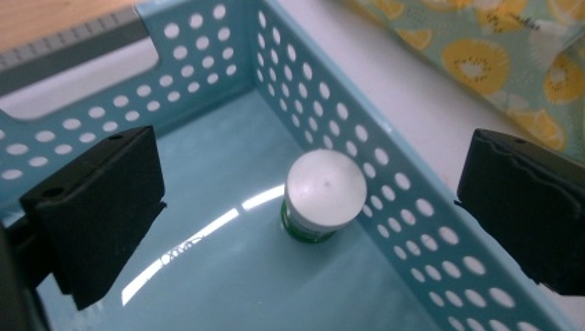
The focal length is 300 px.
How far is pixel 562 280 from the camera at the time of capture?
0.204 feet

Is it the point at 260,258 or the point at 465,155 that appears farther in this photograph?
the point at 465,155

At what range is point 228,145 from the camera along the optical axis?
0.214m

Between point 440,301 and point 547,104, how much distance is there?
161 mm

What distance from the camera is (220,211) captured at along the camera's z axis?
19.5 cm

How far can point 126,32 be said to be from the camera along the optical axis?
155 millimetres

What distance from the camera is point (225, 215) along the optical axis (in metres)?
0.194

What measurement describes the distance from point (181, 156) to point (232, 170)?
3.7 centimetres

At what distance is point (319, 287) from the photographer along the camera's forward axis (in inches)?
7.07

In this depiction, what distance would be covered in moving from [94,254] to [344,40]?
25.6cm

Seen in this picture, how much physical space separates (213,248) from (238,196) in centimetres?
3.7

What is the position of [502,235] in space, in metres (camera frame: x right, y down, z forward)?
(0.054, 0.018, 0.076)

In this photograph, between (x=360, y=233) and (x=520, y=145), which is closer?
(x=520, y=145)

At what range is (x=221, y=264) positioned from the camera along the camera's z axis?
18.1 cm

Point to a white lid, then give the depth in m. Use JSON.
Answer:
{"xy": [326, 189], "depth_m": 0.149}

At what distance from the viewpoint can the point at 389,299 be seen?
7.07 inches

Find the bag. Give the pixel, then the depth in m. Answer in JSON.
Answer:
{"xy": [482, 55], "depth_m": 0.212}

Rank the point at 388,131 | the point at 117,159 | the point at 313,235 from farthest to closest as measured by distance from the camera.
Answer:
the point at 313,235 → the point at 388,131 → the point at 117,159

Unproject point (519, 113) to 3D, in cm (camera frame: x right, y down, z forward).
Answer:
(16.6, -3.8, 21.7)
